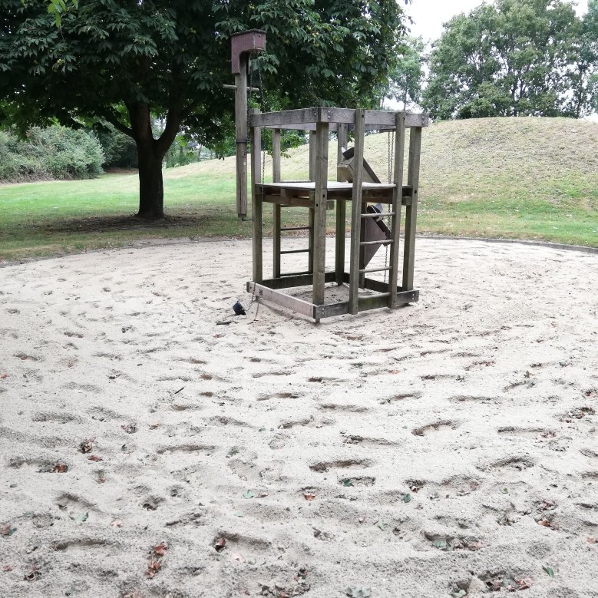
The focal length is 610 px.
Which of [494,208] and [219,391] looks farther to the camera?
[494,208]

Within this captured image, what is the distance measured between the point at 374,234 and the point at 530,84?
41.0 metres

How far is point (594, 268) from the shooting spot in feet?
25.2

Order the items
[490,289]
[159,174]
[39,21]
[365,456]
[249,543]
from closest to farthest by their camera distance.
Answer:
1. [249,543]
2. [365,456]
3. [490,289]
4. [39,21]
5. [159,174]

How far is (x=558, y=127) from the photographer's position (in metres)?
24.1

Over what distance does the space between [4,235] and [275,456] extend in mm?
10208

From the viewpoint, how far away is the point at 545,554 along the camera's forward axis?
2328 mm

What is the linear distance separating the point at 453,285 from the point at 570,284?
1302 millimetres

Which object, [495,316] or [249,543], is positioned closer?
[249,543]

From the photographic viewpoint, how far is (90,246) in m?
9.17

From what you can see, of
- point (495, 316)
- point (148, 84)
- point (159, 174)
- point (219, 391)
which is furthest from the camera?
point (159, 174)

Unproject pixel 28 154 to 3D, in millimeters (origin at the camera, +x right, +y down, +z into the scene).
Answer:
(-14738, -7849, 33219)

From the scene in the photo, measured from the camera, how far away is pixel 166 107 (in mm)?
13828

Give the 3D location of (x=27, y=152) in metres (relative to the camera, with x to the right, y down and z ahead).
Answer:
(-14.79, -7.98, 33.25)

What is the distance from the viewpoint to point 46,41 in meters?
9.31

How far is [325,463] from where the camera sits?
3.00 metres

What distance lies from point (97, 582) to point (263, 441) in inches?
47.3

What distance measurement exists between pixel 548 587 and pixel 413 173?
13.7ft

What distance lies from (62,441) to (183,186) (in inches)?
984

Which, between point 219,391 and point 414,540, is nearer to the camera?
point 414,540

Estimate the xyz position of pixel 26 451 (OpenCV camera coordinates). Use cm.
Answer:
(-138, 78, 310)

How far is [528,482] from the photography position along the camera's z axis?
9.25 ft

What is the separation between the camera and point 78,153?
34.8 meters
